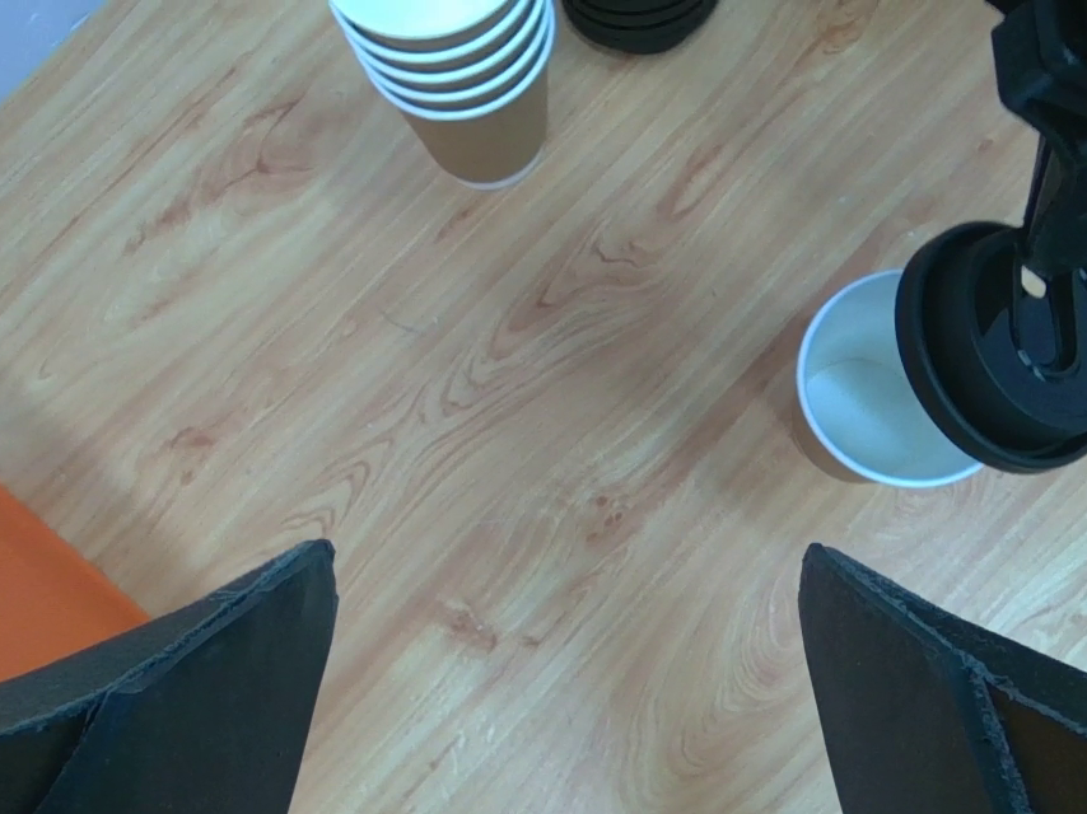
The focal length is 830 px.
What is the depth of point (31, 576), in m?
0.39
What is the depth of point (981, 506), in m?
0.41
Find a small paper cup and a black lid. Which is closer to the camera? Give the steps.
Small paper cup: pixel (878, 434), depth ≈ 35.0 cm
Black lid: pixel (1013, 354), depth ≈ 26.3 cm
Depths: 26.3 < 35.0
Answer: black lid
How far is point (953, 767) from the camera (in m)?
0.09
